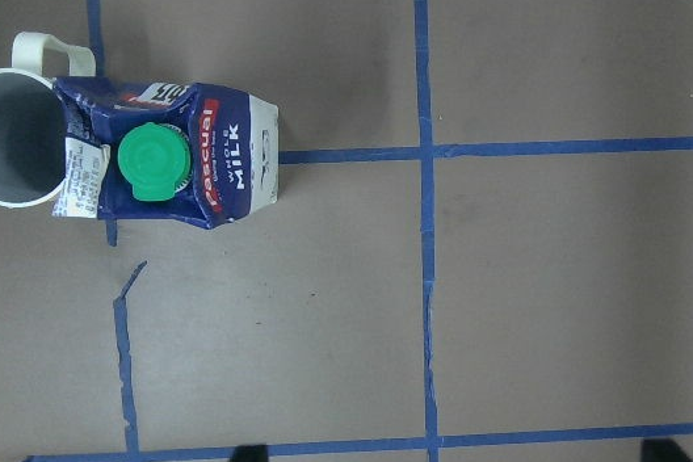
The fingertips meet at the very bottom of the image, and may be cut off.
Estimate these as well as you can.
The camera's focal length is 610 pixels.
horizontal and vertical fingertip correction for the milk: Left by 122 millimetres, up by 80 millimetres.
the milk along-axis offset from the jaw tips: 128 millimetres.
